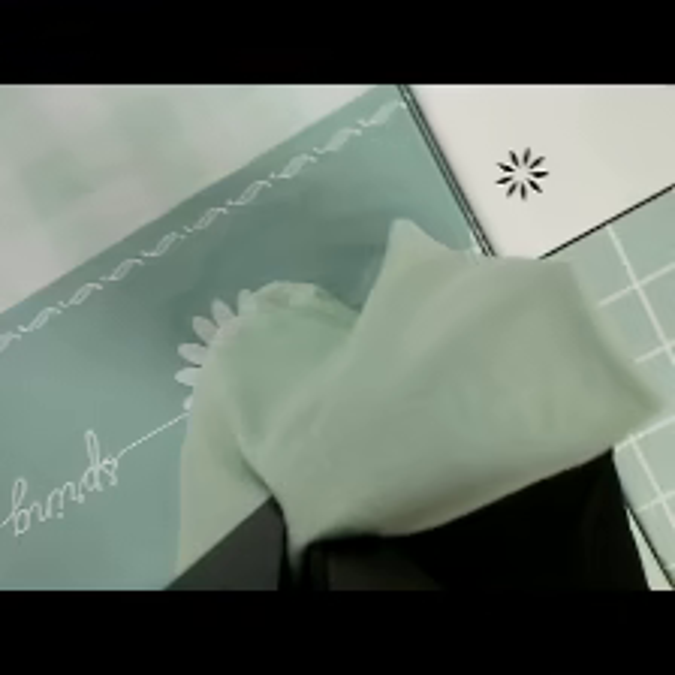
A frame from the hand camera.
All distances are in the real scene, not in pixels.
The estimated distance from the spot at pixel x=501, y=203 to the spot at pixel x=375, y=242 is 96 mm.
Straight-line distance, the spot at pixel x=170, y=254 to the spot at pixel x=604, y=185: 318 mm.
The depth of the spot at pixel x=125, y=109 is 505 mm.
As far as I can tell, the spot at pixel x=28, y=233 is 514 mm from the camera.
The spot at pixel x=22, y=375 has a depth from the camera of 521 mm.
